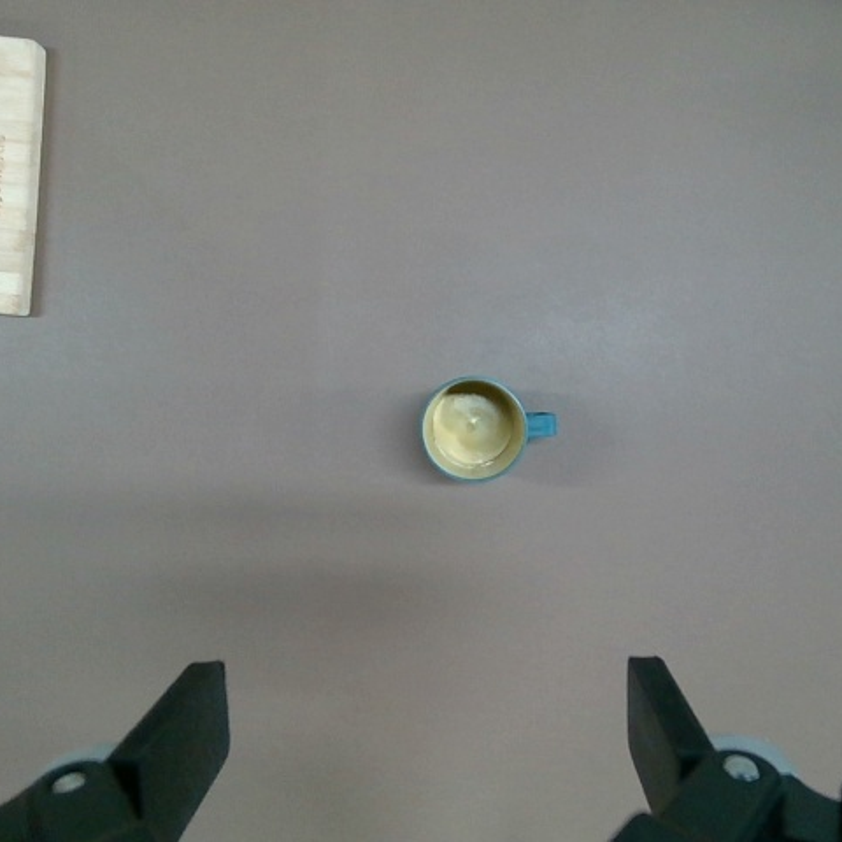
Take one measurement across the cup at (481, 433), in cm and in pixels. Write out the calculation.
True size ≈ 8.9 cm
Endpoints: (455, 478), (508, 389)
Size in the image = √((508 - 455)² + (478 - 389)²) = 104 px
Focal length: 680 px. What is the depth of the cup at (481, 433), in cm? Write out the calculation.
Distance = focal length × true size / size in the image = 680 × 8.9 / 104 = 58.2 cm
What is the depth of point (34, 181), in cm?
59.9
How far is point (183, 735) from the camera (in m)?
0.127
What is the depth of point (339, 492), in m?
0.619
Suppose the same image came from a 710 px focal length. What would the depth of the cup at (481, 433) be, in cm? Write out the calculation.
Distance = focal length × true size / size in the image = 710 × 8.9 / 104 = 60.8 cm
